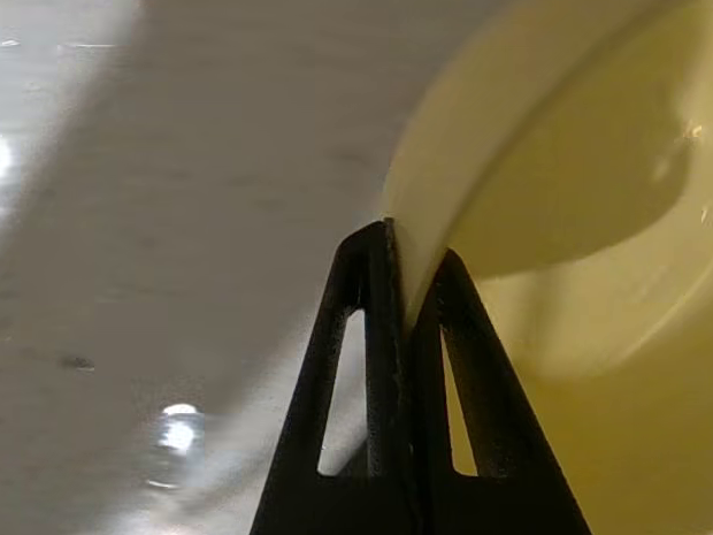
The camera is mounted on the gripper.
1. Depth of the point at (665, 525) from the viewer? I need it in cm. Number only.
16.2
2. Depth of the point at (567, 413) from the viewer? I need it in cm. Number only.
18.2
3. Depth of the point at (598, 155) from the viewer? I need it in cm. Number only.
17.1
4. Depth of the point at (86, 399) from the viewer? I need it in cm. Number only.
27.0
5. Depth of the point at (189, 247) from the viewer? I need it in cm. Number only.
25.1
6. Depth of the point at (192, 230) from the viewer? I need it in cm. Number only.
24.8
